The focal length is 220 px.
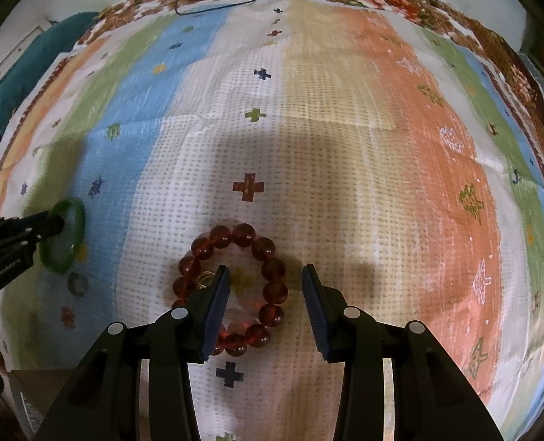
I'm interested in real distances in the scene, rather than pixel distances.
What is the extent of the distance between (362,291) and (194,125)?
0.168 m

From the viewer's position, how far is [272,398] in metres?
0.095

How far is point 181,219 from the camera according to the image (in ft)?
0.432

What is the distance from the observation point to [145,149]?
6.02 inches

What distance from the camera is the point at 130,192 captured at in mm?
141

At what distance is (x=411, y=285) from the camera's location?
0.116 metres

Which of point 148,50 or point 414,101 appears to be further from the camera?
point 148,50

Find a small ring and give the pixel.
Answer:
(77,283)

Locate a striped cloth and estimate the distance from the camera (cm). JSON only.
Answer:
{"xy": [342, 128], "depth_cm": 15.1}

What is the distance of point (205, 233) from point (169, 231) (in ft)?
0.082

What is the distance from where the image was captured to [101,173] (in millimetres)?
150

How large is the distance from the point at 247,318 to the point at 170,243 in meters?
0.065

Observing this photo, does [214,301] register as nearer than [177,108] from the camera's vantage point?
Yes

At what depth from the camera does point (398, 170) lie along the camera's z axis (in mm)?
140

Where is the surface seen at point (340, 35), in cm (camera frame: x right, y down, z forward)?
(9.8, -26.1, 21.8)

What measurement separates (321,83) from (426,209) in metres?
0.140

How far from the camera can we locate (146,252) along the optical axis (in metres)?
0.126

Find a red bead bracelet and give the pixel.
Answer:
(266, 250)

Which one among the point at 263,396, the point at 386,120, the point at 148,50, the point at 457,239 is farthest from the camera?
the point at 148,50

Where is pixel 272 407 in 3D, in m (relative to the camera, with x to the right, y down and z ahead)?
(0.001, 0.107, 0.093)
